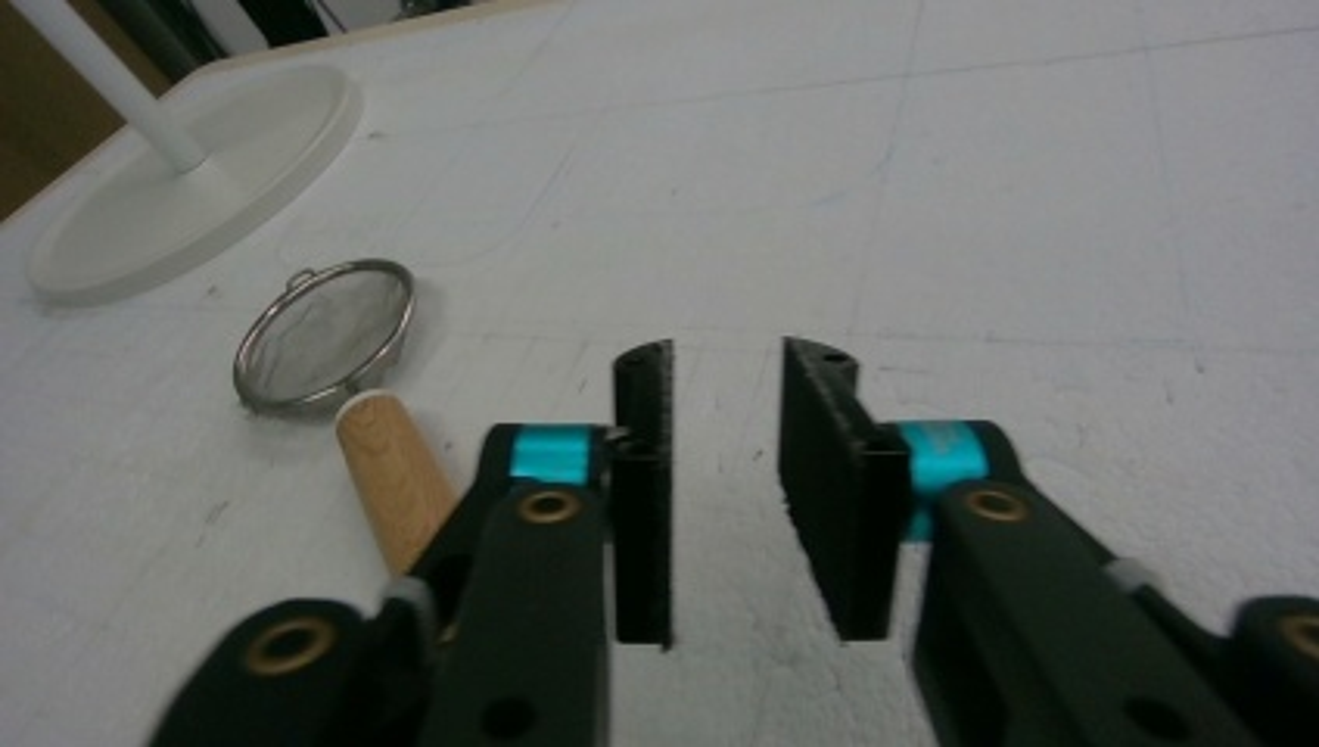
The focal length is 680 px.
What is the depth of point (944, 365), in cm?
16.4
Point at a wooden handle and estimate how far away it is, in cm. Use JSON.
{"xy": [409, 502], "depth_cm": 17.0}
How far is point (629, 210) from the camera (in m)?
0.25
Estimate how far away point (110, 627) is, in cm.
19.9
